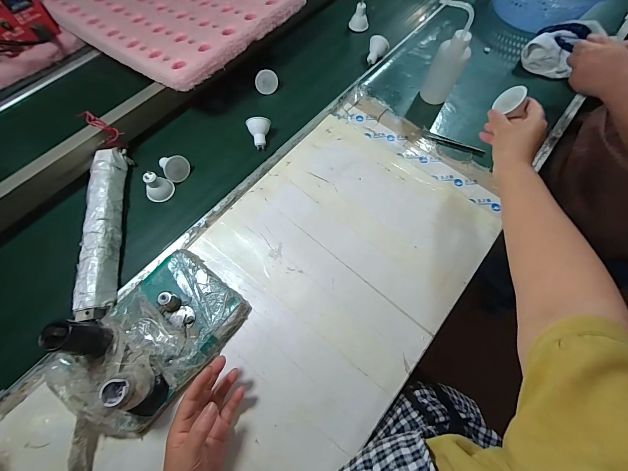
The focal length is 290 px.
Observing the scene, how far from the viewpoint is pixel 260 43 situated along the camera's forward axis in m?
0.67

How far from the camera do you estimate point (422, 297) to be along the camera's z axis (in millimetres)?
465

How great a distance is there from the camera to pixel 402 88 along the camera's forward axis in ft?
2.17

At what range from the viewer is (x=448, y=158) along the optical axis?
22.65 inches

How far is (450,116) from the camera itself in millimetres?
627

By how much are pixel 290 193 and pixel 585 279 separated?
0.41 meters

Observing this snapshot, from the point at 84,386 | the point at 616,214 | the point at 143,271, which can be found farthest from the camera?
the point at 616,214

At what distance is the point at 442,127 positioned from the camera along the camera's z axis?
0.61 m

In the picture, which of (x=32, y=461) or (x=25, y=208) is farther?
(x=25, y=208)

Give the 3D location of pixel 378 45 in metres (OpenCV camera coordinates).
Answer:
(0.151, -0.444, 0.671)

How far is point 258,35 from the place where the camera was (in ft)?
1.87

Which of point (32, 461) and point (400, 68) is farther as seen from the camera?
point (400, 68)

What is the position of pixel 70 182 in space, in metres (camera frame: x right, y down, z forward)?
(-0.448, -0.097, 0.526)

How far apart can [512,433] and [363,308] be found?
26.7 cm

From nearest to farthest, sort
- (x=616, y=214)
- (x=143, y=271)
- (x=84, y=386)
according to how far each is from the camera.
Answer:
(x=84, y=386) → (x=143, y=271) → (x=616, y=214)

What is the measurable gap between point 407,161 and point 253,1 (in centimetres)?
46.4

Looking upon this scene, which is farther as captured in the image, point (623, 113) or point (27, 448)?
point (623, 113)

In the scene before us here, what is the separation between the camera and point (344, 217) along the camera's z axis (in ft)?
1.70

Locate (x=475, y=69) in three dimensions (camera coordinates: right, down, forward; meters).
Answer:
(0.397, -0.407, 0.703)

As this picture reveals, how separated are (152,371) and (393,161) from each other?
0.53 meters

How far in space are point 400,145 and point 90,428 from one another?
67.0 centimetres

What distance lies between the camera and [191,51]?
0.53 metres

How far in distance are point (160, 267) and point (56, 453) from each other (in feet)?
0.87
